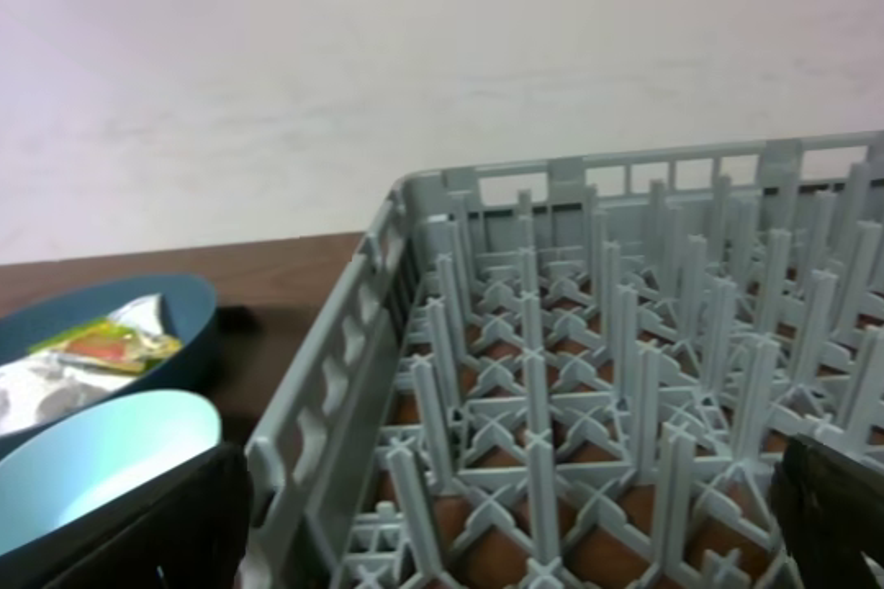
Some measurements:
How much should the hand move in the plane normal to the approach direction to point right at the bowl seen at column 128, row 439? left: 225 millimetres; down: 138 millimetres
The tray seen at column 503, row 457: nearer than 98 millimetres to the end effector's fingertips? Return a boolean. false
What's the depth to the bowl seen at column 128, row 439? about 313 millimetres
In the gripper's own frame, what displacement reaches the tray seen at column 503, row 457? left: 2 millimetres; down: 142 millimetres; forward: 167 millimetres
